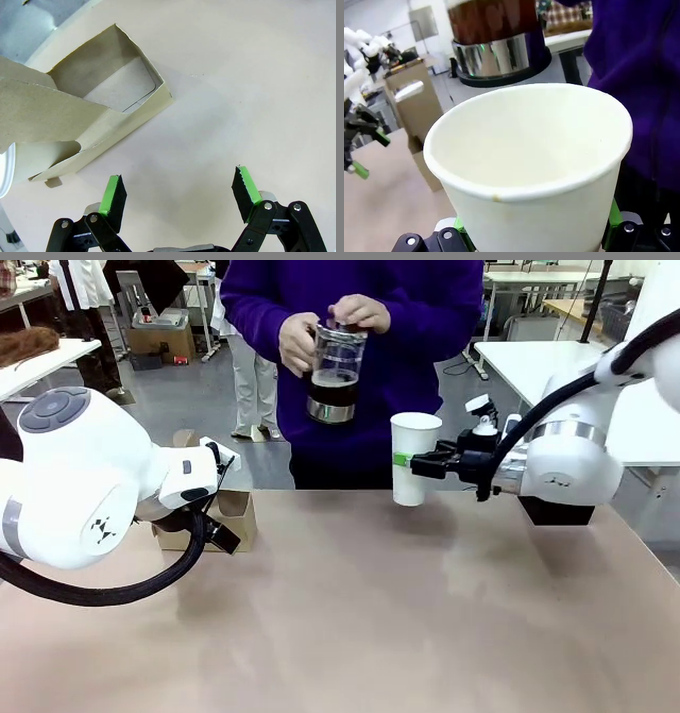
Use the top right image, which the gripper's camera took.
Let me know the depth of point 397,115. Roughly 17.3 in.
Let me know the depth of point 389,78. Roughly 16.7 in.
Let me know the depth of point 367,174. Roughly 14.7 in.
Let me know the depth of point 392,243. Roughly 13.5 in.
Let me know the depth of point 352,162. Roughly 14.1 in.
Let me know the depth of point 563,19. Roughly 86.8 in.
